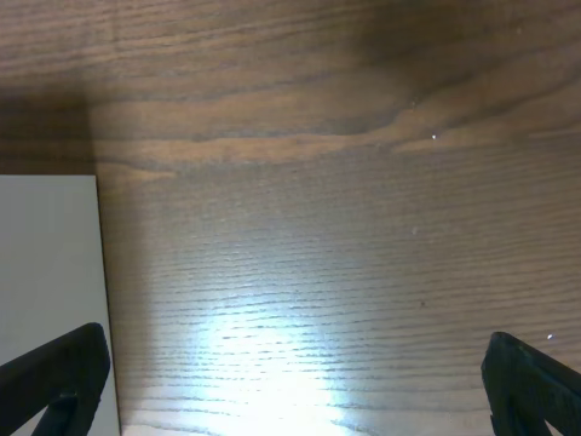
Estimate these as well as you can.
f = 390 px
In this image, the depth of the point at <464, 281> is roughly 9.2 inches.
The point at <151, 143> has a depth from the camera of 10.0 inches.
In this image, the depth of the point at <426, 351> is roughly 9.5 inches.
